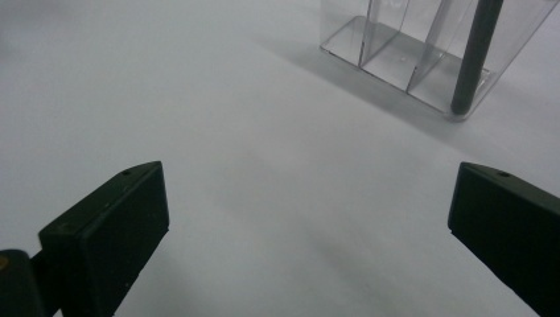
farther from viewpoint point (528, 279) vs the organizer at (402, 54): The organizer at (402, 54)
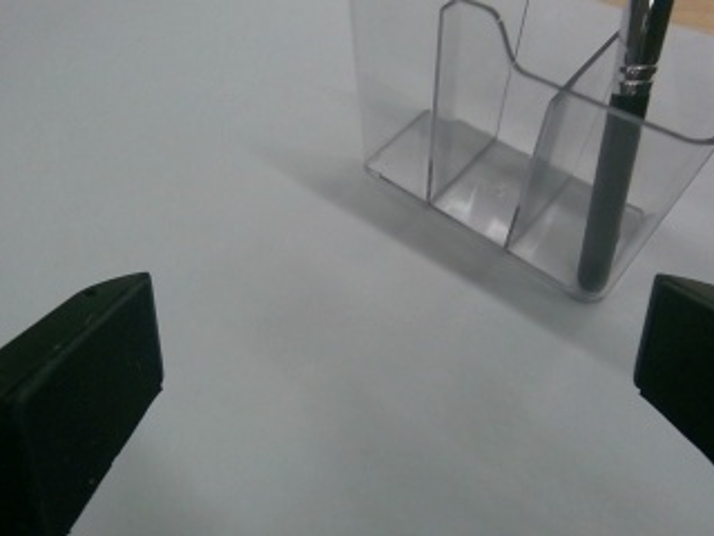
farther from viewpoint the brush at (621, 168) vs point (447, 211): Point (447, 211)
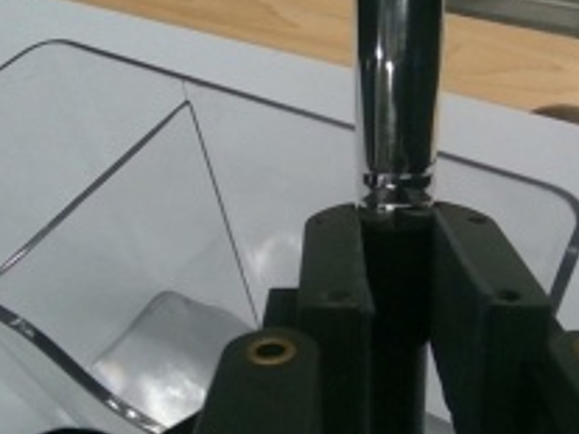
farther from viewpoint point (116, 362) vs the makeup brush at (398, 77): Point (116, 362)
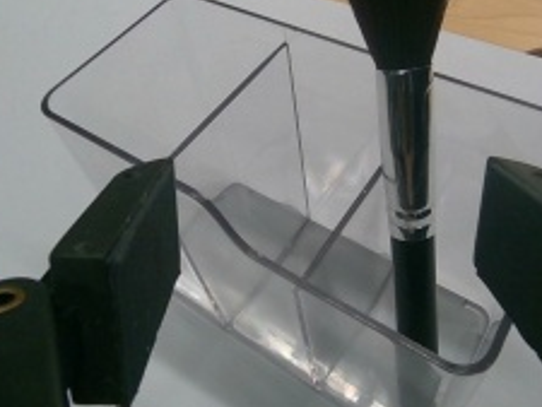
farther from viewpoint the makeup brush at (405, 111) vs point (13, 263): Point (13, 263)
